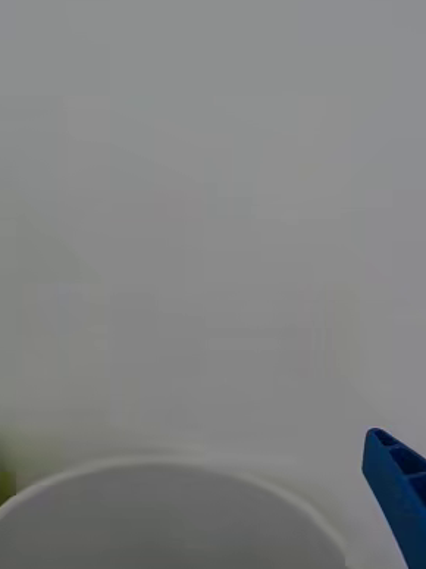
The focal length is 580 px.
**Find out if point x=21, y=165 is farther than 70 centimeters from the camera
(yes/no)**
no

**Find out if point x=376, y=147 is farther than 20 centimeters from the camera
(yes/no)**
yes

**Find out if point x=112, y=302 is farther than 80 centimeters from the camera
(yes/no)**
no

